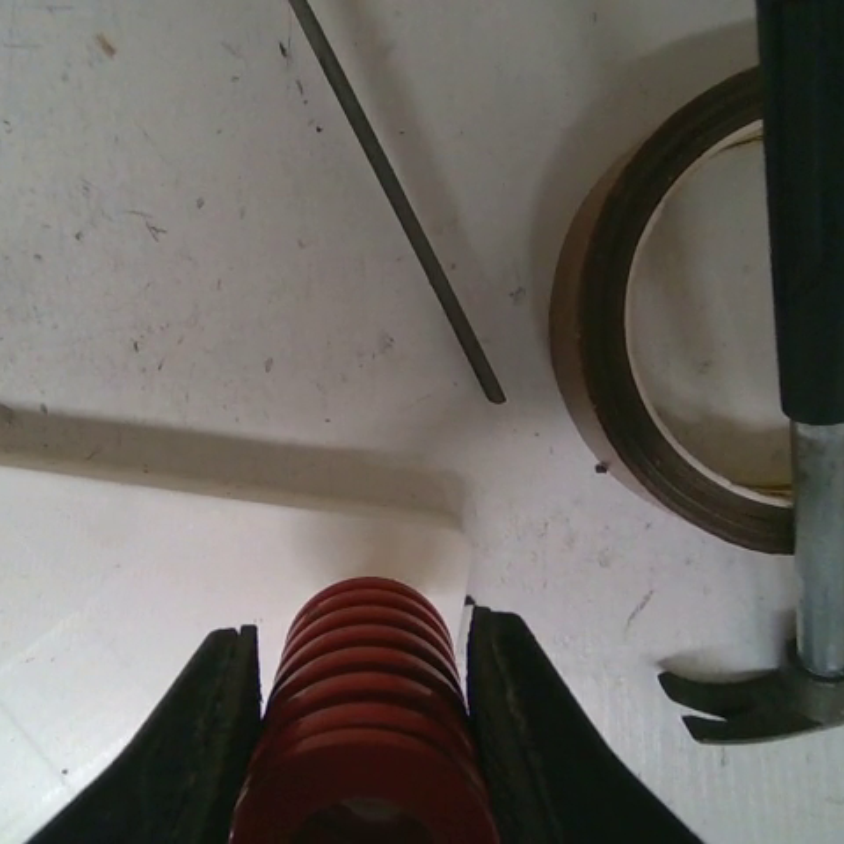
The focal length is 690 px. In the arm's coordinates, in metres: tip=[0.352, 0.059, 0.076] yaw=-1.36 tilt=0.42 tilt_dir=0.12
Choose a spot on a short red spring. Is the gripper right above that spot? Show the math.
Short red spring: pixel (364, 756)
Spot straight below the gripper: (353, 654)
Offset right in the picture ≈ 0.001 m
Offset up in the picture ≈ -0.004 m
Picture right, in the arm's axes = (cos(yaw), sin(yaw)) = (cos(-1.36), sin(-1.36)) = (0.209, -0.978)
Picture up, in the arm's axes = (-sin(yaw), cos(yaw)) = (0.978, 0.209)
Move = offset right × picture right + offset up × picture up = 0.001 × (0.209, -0.978) + (-0.004) × (0.978, 0.209) = (-0.004, -0.002) m
Target = tip + move = (0.352, 0.059) + (-0.004, -0.002) = (0.348, 0.057) m
Length of the move = √((-0.004)² + (-0.002)²) = 0.004 m
Lined up (within 0.02 m)? 0.004 < 0.02, so yes
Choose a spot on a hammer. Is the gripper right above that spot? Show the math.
Hammer: pixel (822, 48)
Spot straight below the gripper: (353, 654)
Offset right in the picture ≈ 0.058 m
Offset up in the picture ≈ 0.079 m
Picture right, in the arm's axes = (cos(yaw), sin(yaw)) = (cos(-1.36), sin(-1.36)) = (0.209, -0.978)
Picture up, in the arm's axes = (-sin(yaw), cos(yaw)) = (0.978, 0.209)
Move = offset right × picture right + offset up × picture up = 0.058 × (0.209, -0.978) + 0.079 × (0.978, 0.209) = (0.089, -0.040) m
Target = tip + move = (0.352, 0.059) + (0.089, -0.040) = (0.441, 0.019) m
Length of the move = √(0.089² + (-0.040)²) = 0.098 m
Lined up (within 0.02 m)? 0.098 ≥ 0.02, so no
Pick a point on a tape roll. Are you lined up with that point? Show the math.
Tape roll: pixel (619, 426)
Spot straight below the gripper: (353, 654)
Offset right in the picture ≈ 0.056 m
Offset up in the picture ≈ 0.029 m
Picture right, in the arm's axes = (cos(yaw), sin(yaw)) = (cos(-1.36), sin(-1.36)) = (0.209, -0.978)
Picture up, in the arm's axes = (-sin(yaw), cos(yaw)) = (0.978, 0.209)
Move = offset right × picture right + offset up × picture up = 0.056 × (0.209, -0.978) + 0.029 × (0.978, 0.209) = (0.040, -0.049) m
Target = tip + move = (0.352, 0.059) + (0.040, -0.049) = (0.392, 0.010) m
Length of the move = √(0.040² + (-0.049)²) = 0.063 m
Lined up (within 0.02 m)? 0.063 ≥ 0.02, so no
